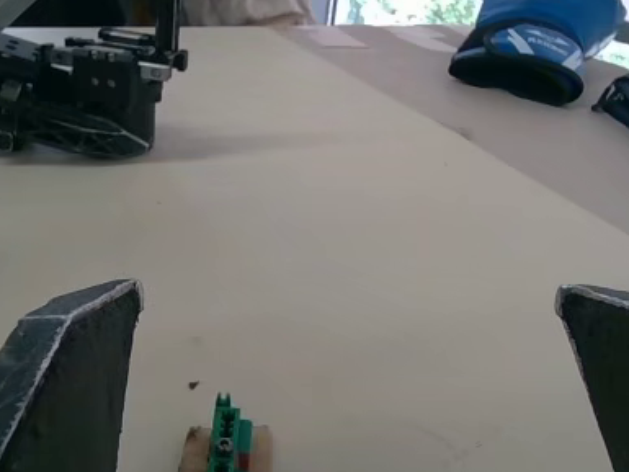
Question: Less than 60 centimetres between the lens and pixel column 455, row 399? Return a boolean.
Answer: true

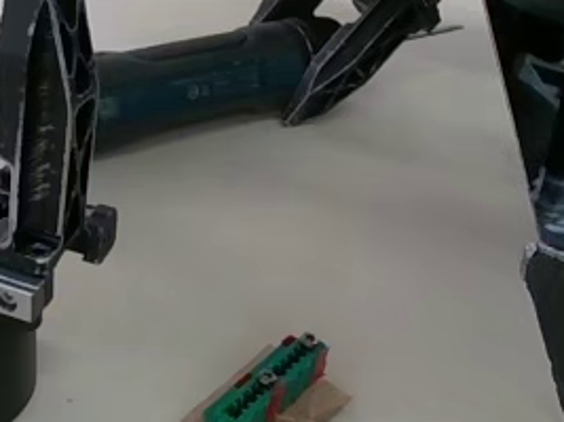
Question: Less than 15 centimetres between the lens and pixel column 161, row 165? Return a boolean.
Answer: false

